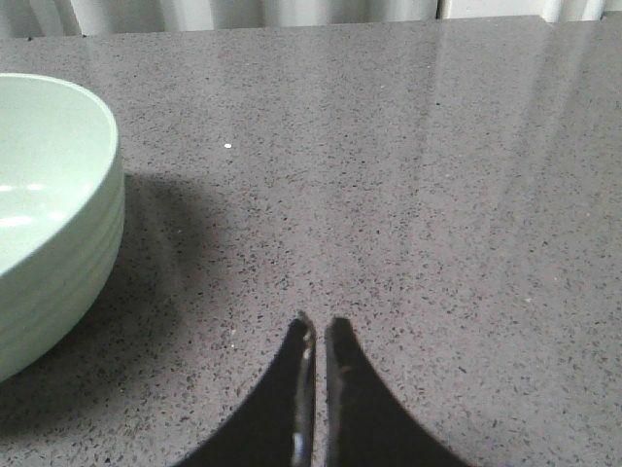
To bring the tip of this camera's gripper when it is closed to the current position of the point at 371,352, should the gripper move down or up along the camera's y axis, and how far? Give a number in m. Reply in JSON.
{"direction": "down", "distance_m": 0.035}

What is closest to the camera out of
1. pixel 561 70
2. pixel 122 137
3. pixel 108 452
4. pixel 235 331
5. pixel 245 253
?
pixel 108 452

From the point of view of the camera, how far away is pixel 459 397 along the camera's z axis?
22.8 centimetres

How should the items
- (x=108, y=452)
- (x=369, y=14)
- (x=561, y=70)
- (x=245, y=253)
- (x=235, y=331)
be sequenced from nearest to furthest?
(x=108, y=452)
(x=235, y=331)
(x=245, y=253)
(x=561, y=70)
(x=369, y=14)

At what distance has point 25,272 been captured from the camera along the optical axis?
0.172 metres

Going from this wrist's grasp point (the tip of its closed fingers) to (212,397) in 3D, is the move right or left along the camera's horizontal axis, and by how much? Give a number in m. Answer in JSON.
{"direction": "left", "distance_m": 0.050}

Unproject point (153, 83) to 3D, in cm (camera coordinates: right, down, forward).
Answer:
(-16.2, -14.0, 47.8)

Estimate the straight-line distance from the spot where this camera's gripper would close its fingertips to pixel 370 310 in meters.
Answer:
0.153

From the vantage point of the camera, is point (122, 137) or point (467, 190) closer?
point (467, 190)

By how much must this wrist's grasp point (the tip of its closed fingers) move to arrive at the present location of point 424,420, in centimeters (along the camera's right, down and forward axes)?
(5.0, 5.9, 10.3)

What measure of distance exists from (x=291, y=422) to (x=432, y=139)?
1.138 feet

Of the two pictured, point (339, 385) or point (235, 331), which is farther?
point (235, 331)

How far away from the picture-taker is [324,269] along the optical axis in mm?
290

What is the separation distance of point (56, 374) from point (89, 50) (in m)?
0.422

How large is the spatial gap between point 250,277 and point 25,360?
0.396 feet

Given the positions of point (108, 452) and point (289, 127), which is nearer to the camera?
point (108, 452)

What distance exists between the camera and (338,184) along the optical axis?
1.153 ft

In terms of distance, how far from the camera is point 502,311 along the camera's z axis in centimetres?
26.4

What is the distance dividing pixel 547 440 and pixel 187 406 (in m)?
0.165

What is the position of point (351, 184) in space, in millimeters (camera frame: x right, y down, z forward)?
(27, -29, 351)

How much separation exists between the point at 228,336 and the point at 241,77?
308 millimetres

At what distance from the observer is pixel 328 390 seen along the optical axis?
0.092 meters

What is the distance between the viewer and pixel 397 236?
0.309 m

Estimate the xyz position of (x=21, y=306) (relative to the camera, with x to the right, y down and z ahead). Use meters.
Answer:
(-0.109, 0.031, 0.179)

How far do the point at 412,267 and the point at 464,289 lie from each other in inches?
1.27

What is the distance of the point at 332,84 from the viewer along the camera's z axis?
1.528 feet

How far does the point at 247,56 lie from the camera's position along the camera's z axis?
51.7 cm
